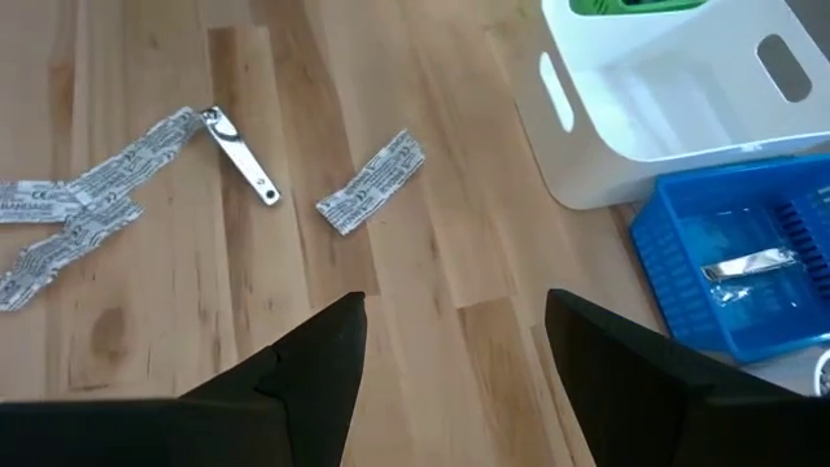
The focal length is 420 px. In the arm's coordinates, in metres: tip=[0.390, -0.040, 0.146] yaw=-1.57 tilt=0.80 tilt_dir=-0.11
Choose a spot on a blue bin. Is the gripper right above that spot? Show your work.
Blue bin: pixel (730, 212)
Going straight down, the gripper lands at: (414, 372)
Offset right in the image ≈ 0.244 m
Offset up in the image ≈ 0.120 m
Image right, in the arm's axes = (cos(yaw), sin(yaw)) = (cos(-1.57), sin(-1.57)) = (0.001, -1.000)
Image up, in the arm's axes = (-sin(yaw), cos(yaw)) = (1.000, 0.001)
Move = offset right × image right + offset up × image up = 0.244 × (0.001, -1.000) + 0.120 × (1.000, 0.001) = (0.120, -0.244) m
New position = tip + move = (0.390, -0.040) + (0.120, -0.244) = (0.510, -0.284) m
Distance to move = √(0.120² + (-0.244)²) = 0.272 m
Lined up (within 0.02 m)? 0.272 ≥ 0.02, so no
